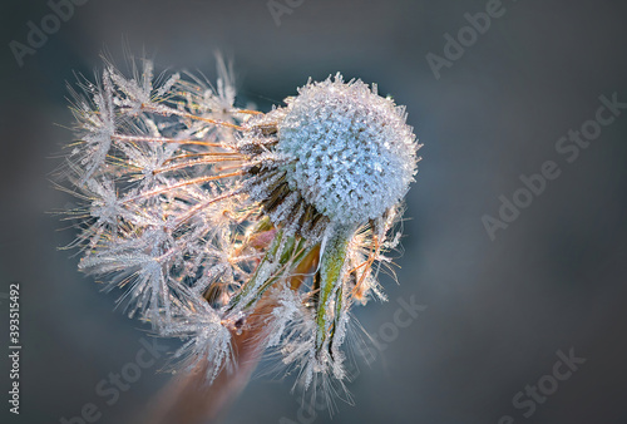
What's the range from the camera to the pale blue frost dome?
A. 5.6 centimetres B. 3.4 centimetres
A. 5.6 centimetres
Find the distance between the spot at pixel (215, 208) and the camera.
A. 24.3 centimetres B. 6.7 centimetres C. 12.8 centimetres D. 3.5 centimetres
B. 6.7 centimetres
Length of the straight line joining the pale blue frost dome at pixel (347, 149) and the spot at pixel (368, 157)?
0.2 centimetres
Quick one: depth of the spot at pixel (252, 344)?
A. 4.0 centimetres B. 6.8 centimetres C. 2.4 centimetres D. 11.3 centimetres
B. 6.8 centimetres
